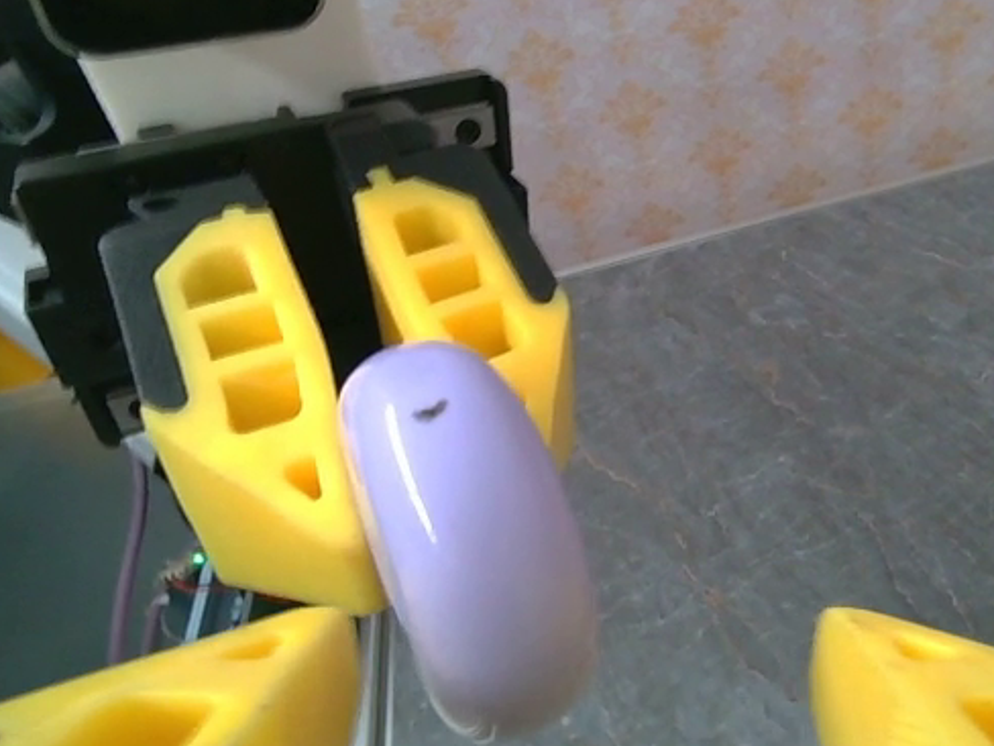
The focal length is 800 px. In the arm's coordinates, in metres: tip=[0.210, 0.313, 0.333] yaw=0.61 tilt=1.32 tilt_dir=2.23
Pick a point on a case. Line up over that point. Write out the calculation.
Case: at (473, 537)
Going straight down, the gripper lands at: (587, 645)
Gap right in the picture ≈ -0.010 m
Gap up in the picture ≈ 0.005 m
Picture right, in the arm's axes = (cos(yaw), sin(yaw)) = (cos(0.61), sin(0.61)) = (0.820, 0.573)
Picture up, in the arm's axes = (-sin(yaw), cos(yaw)) = (-0.573, 0.820)
Move = gap right × picture right + gap up × picture up = -0.010 × (0.820, 0.573) + 0.005 × (-0.573, 0.820) = (-0.011, -0.002) m
Goal = tip + move = (0.210, 0.313) + (-0.011, -0.002) = (0.199, 0.311) m
Length of the move = √((-0.011)² + (-0.002)²) = 0.011 m
Lined up before moving (within 0.02 m)? 0.011 < 0.02, so yes
